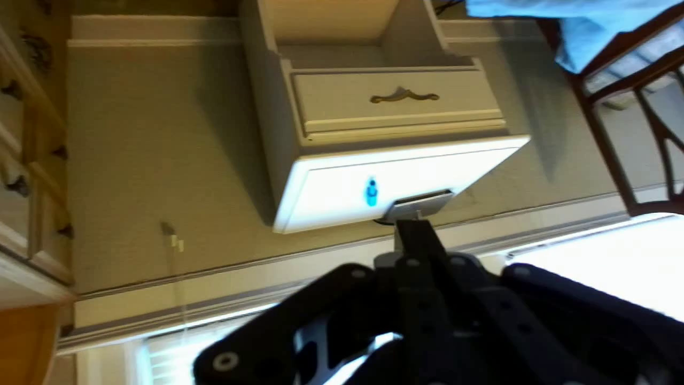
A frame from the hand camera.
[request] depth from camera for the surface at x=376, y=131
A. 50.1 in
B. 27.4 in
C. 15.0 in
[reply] B
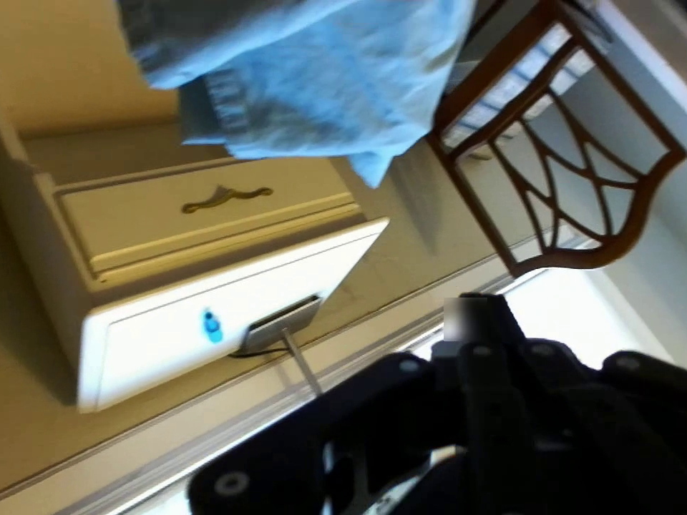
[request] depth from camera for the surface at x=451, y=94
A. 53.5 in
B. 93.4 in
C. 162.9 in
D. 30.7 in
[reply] A
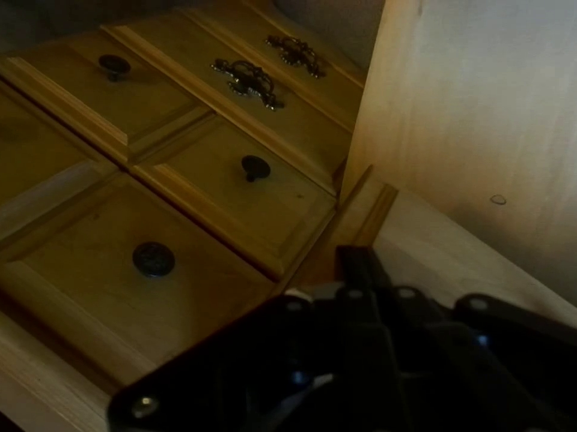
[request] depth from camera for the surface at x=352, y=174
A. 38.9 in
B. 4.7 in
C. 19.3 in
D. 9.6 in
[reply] C
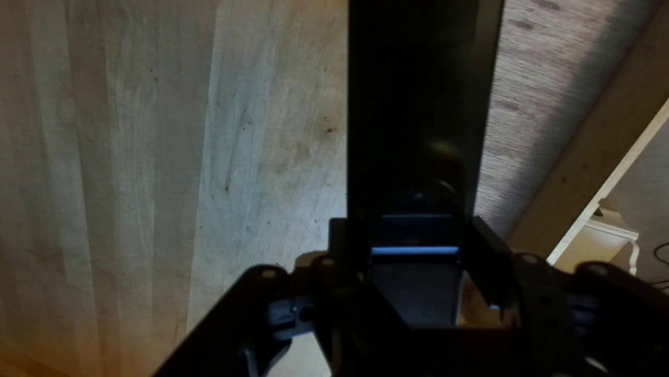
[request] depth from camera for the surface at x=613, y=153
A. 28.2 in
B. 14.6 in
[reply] B
